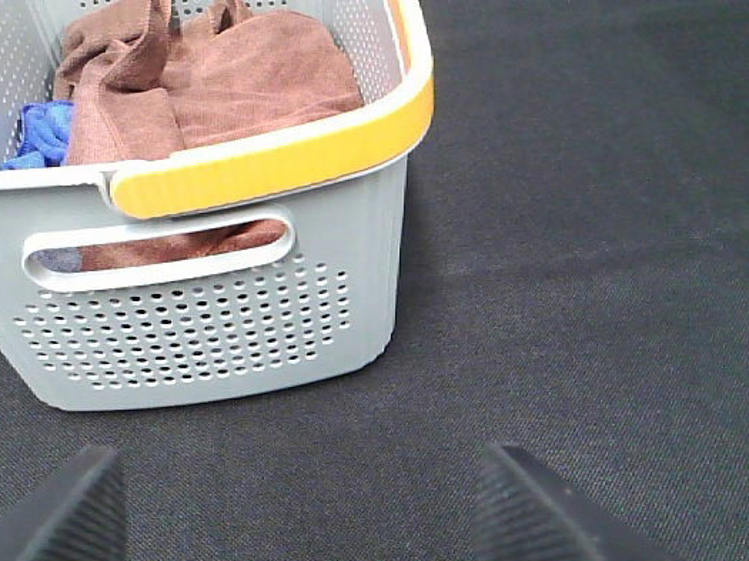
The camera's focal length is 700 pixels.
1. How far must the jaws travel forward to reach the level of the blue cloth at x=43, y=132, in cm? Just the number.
40.4
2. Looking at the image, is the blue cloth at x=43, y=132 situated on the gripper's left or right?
left
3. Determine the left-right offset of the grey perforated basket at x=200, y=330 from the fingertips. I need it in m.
0.047 left
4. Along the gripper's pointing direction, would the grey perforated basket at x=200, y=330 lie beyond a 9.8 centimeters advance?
yes
